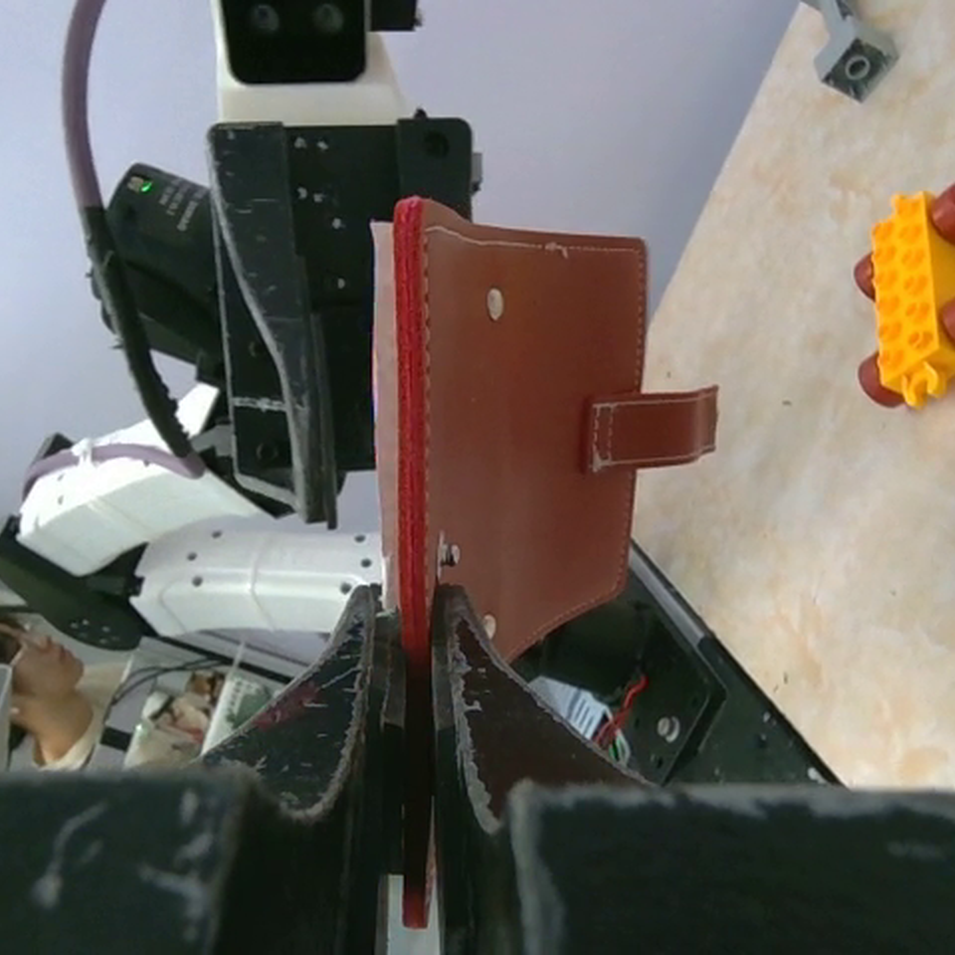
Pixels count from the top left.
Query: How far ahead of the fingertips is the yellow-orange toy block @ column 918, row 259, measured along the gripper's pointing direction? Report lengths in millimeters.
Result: 242
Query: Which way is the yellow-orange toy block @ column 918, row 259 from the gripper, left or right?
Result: right
